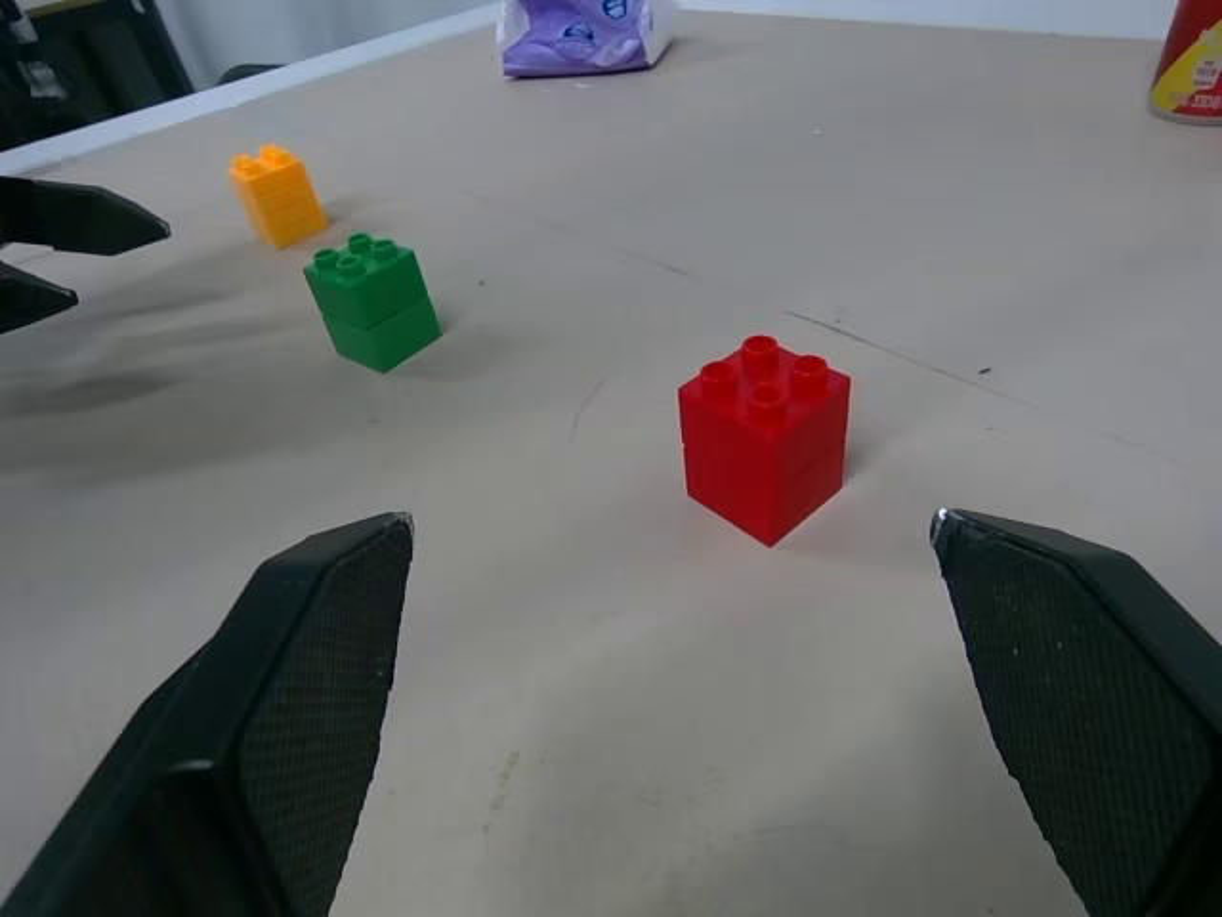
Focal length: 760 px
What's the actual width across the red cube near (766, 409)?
Roughly 47 mm
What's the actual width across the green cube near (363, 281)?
Roughly 40 mm
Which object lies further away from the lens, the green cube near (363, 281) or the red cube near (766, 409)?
The green cube
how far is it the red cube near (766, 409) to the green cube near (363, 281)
Roughly 161 mm
